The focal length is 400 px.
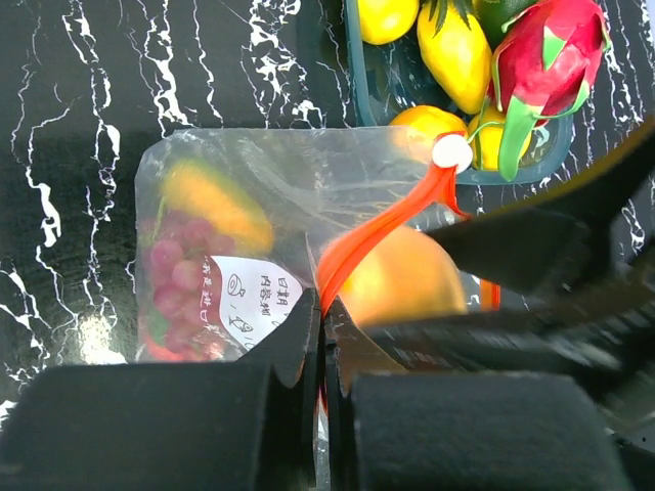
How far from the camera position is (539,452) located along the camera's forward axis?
0.102 ft

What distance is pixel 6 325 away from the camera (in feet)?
1.01

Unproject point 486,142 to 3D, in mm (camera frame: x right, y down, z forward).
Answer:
(160, -108, 403)

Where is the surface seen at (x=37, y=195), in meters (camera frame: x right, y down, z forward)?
(-0.238, -0.044, 0.323)

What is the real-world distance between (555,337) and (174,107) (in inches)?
14.19

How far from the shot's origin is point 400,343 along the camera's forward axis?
0.15 m

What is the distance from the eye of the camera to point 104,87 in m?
0.35

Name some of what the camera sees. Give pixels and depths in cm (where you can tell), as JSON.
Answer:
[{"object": "yellow fruit", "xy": [215, 205]}, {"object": "dark teal tray", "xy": [351, 51], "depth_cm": 34.3}]

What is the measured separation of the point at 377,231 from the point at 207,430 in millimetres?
117

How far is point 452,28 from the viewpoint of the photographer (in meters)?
0.39

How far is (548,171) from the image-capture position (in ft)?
1.32

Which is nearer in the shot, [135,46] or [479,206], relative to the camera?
[135,46]

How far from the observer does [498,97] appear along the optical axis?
14.90 inches

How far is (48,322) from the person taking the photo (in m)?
0.32

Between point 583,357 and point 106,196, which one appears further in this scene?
point 106,196

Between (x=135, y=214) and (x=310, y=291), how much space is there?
264 millimetres

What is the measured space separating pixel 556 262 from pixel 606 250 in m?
0.02
